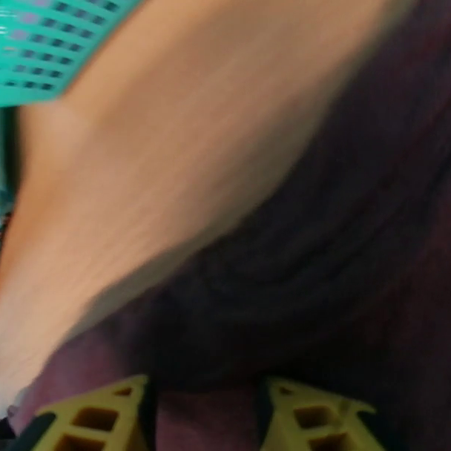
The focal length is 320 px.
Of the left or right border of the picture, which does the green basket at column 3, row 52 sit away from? right
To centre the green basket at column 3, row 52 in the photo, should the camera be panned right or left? left
